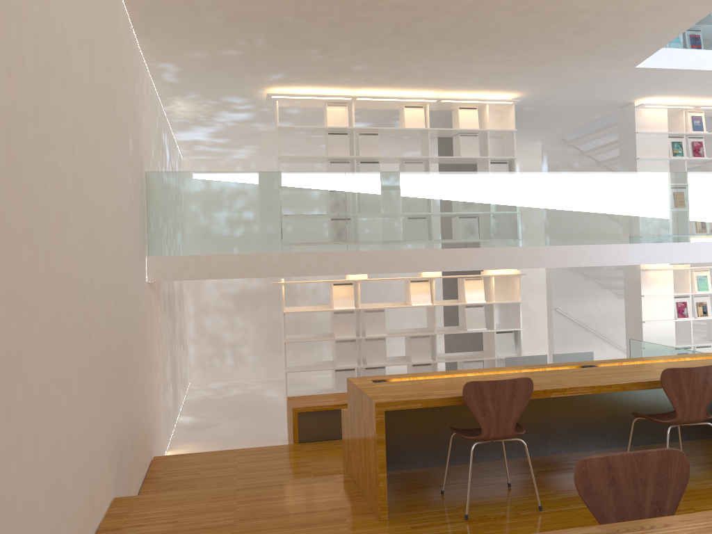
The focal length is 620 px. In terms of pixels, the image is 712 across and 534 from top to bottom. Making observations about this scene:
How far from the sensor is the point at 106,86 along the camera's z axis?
12.5 feet

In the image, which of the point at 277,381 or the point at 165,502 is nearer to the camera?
the point at 165,502

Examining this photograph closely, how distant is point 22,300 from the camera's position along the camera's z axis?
2130 millimetres

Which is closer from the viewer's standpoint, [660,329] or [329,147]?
[329,147]

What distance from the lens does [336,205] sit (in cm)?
589

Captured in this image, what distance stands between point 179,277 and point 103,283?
1.94 meters

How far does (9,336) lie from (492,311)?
20.0 feet

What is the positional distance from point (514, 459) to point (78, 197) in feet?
10.1

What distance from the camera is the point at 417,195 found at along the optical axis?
6051 mm

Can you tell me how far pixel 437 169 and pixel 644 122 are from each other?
4.35 metres

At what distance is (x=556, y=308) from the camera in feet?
32.5

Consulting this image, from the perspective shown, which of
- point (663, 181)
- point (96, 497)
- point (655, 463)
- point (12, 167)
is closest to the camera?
point (655, 463)

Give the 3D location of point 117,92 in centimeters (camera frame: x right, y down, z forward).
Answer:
(-163, -119, 423)

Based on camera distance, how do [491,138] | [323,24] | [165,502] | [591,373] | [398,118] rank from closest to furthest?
[165,502], [591,373], [323,24], [491,138], [398,118]

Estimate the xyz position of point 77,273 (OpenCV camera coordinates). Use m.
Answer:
(-1.32, 0.03, 2.92)

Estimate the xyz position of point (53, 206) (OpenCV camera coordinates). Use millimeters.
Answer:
(-1250, -248, 2545)

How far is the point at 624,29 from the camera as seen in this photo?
5541 millimetres

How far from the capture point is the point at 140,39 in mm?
5271

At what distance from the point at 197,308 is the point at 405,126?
17.5ft

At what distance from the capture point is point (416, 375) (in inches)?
152

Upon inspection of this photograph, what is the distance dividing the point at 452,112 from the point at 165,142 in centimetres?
355

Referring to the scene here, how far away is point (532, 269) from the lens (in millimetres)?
11989
